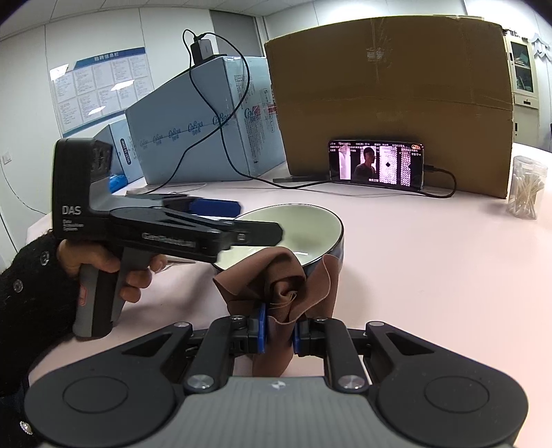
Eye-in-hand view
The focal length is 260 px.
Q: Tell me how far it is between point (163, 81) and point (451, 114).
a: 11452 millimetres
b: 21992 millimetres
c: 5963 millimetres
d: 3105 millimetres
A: d: 3105 millimetres
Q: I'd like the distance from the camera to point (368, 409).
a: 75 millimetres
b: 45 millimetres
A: b: 45 millimetres
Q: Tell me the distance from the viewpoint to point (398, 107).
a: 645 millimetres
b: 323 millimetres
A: b: 323 millimetres
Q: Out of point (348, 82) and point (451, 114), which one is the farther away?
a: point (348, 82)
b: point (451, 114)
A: a: point (348, 82)
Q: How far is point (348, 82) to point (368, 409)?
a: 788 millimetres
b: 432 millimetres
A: b: 432 millimetres
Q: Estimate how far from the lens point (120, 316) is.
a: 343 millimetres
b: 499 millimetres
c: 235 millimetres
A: c: 235 millimetres
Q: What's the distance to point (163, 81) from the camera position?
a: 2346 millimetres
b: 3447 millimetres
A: a: 2346 millimetres
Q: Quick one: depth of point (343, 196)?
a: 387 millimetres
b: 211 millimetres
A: a: 387 millimetres
